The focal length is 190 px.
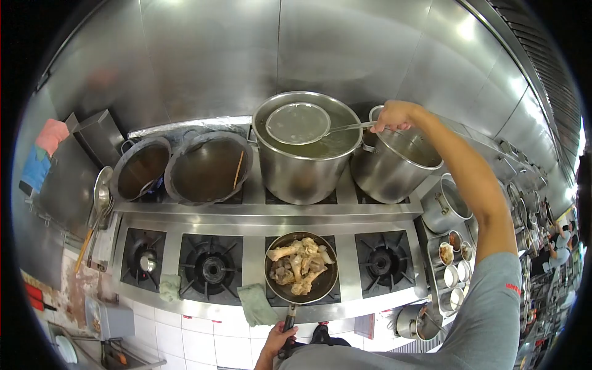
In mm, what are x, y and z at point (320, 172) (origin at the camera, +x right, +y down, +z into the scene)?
(63, -88, 658)

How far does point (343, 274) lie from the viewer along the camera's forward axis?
75.8 cm

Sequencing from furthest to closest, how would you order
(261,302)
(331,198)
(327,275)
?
(331,198) > (327,275) > (261,302)

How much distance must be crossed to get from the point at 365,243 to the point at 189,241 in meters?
0.805

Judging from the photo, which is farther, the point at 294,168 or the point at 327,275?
the point at 327,275

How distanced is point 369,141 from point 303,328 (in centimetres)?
127.6

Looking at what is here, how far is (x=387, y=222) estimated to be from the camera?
35.17 inches

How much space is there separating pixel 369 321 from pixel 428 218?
0.773m

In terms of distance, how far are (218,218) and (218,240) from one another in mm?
113

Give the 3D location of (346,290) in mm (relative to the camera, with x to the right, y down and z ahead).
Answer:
(189, 391, 719)

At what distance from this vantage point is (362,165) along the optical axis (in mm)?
793

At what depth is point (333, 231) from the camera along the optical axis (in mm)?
928

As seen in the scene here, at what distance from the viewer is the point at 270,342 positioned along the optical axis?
1.495ft

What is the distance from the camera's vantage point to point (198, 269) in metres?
0.736

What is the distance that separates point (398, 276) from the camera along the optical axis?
750mm

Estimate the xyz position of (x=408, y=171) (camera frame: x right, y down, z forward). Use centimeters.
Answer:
(43.3, -10.5, 68.1)

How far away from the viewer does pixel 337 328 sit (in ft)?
4.048

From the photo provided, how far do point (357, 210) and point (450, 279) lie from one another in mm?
631

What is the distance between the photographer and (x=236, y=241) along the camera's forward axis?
764mm

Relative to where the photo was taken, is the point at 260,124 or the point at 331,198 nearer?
the point at 260,124

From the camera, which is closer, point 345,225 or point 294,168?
point 294,168

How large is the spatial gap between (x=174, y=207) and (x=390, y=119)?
87.8 centimetres

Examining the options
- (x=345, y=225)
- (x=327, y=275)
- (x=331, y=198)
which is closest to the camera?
(x=327, y=275)
